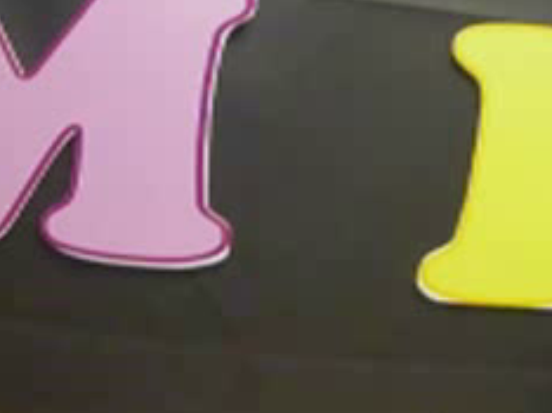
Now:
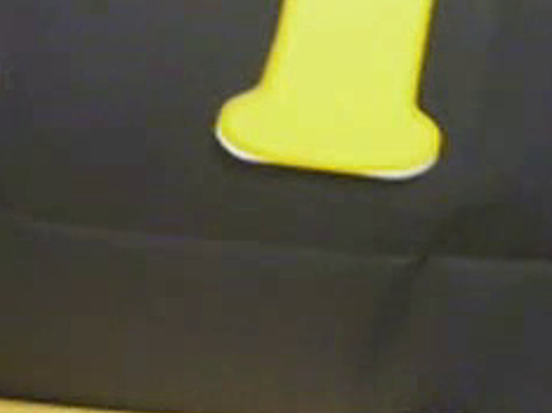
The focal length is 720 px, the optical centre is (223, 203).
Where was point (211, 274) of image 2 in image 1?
[409, 396]
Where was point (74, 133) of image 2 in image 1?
[299, 284]
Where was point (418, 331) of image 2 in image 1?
out of view
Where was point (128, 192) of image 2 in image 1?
[344, 332]
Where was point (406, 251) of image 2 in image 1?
out of view
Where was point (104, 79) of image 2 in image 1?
[325, 239]
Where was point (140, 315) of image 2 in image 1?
out of view
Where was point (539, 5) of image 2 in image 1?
out of view
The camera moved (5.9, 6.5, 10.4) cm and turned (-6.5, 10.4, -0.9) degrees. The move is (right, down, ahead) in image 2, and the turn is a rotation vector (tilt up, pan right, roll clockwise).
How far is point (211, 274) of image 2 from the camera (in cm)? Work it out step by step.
Same point in image 1: (409, 396)
Lens distortion: too large to triangulate
Depth ≈ 53.9 cm
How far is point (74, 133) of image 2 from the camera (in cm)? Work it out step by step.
Same point in image 1: (299, 284)
Lens distortion: too large to triangulate
Depth ≈ 49.7 cm
